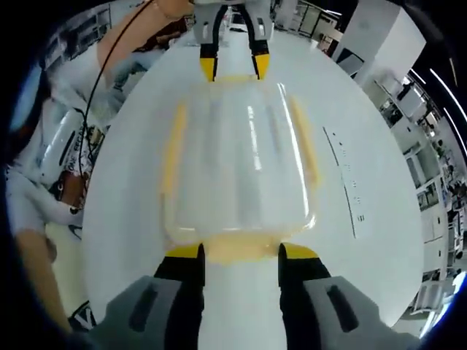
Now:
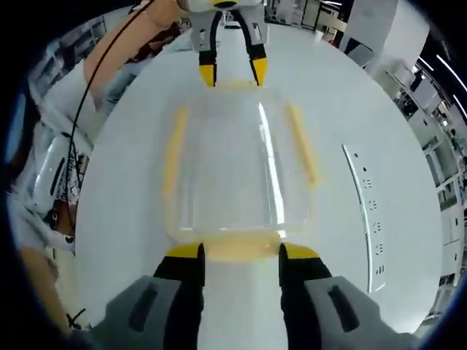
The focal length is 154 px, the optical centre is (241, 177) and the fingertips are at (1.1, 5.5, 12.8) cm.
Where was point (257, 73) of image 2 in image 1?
[259, 68]
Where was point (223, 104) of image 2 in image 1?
[223, 98]
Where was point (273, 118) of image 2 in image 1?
[274, 111]
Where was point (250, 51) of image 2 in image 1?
[253, 47]
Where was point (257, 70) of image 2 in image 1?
[258, 65]
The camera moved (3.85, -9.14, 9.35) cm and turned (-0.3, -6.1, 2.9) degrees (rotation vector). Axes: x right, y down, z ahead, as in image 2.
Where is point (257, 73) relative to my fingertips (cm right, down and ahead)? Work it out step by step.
Same point in image 1: (259, 68)
Lens distortion: too large to triangulate
Depth ~ 18.2 cm
Right of the camera ~ 2.3 cm
Down from the camera ~ -14.9 cm
From the fingertips = (right, down, depth) - fingertips = (2.3, -14.9, 18.2) - (1.1, 5.5, 12.8) = (1.2, -20.4, 5.4) cm
Would the fingertips close on that exact spot? no
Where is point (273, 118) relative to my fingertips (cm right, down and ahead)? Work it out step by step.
Same point in image 1: (274, 111)
Lens distortion: too large to triangulate
Depth ~ 27.0 cm
Right of the camera ~ 6.0 cm
Down from the camera ~ -11.1 cm
From the fingertips = (right, down, depth) - fingertips = (6.0, -11.1, 27.0) - (1.1, 5.5, 12.8) = (4.9, -16.6, 14.2) cm
Would the fingertips close on that exact spot? no
